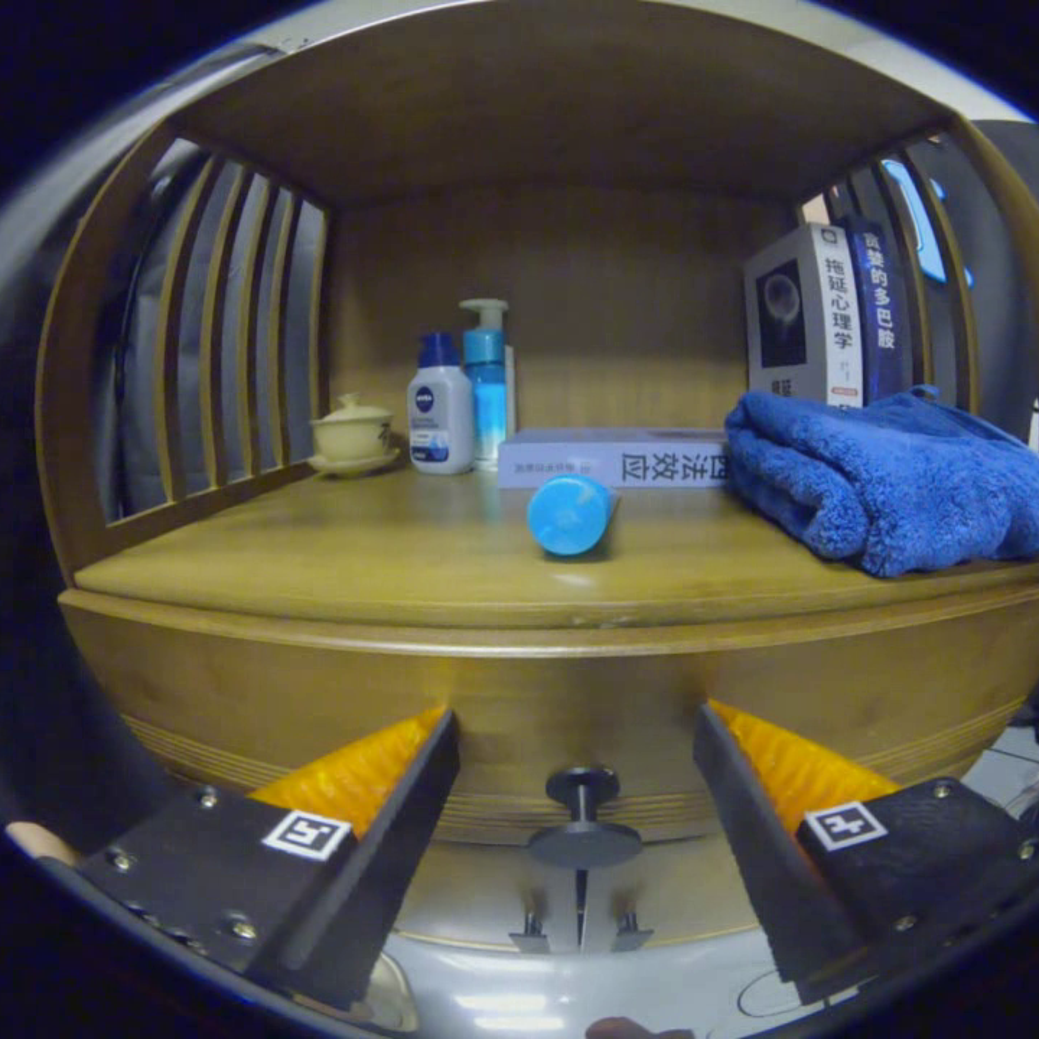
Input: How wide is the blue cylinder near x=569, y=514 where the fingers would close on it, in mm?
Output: Around 32 mm, I'd say.
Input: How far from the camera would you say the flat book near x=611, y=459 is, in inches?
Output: Estimated at 12.6 in.
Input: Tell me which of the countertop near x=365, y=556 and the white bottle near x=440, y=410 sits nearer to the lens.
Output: Looks like the countertop.
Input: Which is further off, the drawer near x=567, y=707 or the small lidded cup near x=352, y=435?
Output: The small lidded cup is deeper.
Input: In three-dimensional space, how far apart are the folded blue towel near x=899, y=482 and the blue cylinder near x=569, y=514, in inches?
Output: 5.0 in
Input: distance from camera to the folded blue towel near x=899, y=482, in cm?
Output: 14.4 cm or so.
